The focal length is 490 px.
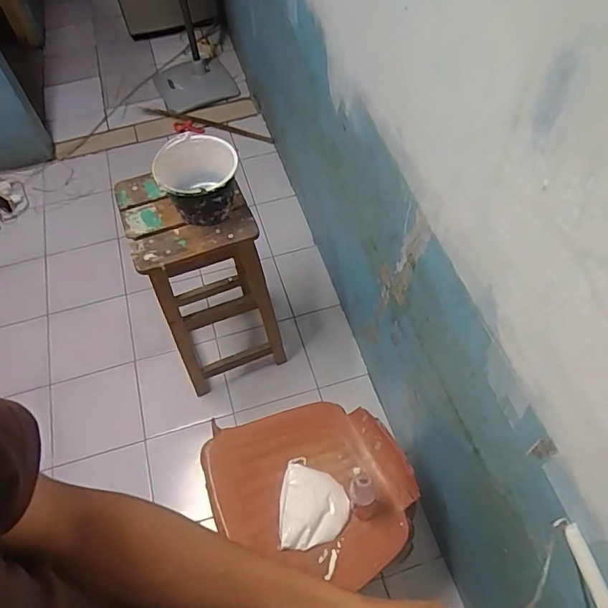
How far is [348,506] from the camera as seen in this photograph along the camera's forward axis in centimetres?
110.9

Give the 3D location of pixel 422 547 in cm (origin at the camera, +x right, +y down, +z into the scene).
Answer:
(32.9, 67.5, 135.1)

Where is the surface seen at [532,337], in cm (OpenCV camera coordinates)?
(32.5, 4.7, 69.4)

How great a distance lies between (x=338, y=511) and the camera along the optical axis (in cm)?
109.3

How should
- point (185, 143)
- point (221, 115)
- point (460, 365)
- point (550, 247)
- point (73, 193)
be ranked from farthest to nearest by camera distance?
1. point (221, 115)
2. point (73, 193)
3. point (185, 143)
4. point (460, 365)
5. point (550, 247)

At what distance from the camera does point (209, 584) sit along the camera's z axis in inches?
15.57

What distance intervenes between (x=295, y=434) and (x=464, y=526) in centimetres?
46.2

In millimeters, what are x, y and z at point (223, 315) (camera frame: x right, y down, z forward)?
(-224, 31, 1353)

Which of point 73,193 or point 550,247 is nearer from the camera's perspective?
point 550,247

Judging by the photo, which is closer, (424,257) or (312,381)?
(424,257)

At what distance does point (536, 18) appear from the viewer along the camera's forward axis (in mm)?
523

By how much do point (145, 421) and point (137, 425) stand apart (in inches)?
1.33

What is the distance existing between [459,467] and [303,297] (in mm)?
1095

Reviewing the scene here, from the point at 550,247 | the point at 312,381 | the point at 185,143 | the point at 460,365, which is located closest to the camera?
the point at 550,247

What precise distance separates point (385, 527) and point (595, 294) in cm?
75.4

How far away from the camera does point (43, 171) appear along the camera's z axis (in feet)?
7.19

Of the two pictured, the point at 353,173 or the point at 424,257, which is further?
the point at 353,173

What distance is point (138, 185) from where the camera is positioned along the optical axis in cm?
123.3

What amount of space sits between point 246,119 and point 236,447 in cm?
185.1

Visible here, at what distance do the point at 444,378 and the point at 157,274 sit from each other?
2.259ft

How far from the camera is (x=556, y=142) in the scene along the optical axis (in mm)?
544

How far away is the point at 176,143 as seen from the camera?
1.11 m

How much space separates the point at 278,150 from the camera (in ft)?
7.78
